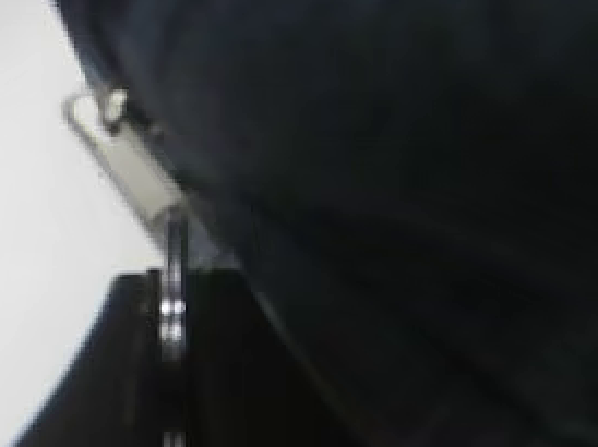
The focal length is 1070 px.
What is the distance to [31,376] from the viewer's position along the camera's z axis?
18.5 cm

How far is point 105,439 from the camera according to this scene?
0.084 metres

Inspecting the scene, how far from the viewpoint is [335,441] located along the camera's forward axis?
0.087m

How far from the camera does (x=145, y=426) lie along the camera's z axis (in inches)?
3.45

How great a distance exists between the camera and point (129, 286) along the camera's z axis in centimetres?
11.2

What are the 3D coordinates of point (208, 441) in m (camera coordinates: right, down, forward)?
(-0.007, 0.017, 0.087)

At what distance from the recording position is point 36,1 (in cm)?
22.0

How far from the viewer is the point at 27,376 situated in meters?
0.185

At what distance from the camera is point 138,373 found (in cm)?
9.4

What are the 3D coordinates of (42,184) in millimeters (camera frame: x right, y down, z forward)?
(-49, -7, 201)

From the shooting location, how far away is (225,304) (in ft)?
0.353
